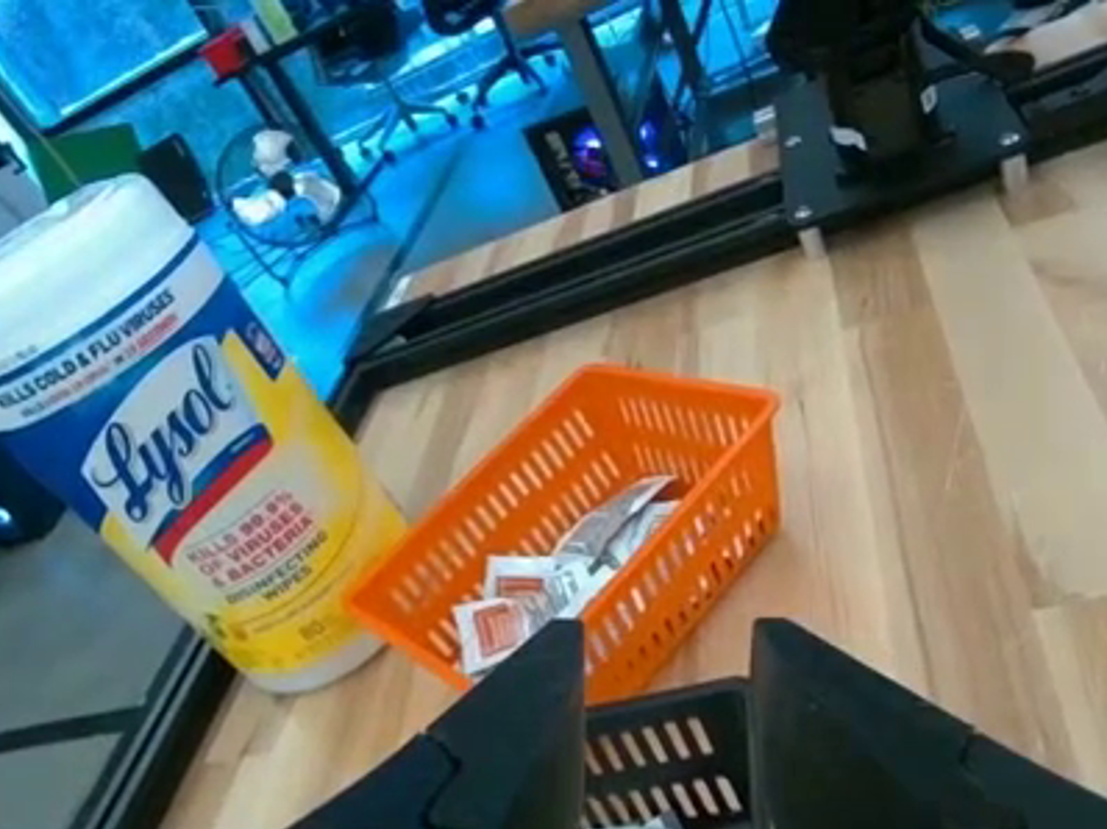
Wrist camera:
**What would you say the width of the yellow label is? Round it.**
The width across the yellow label works out to 10 cm.

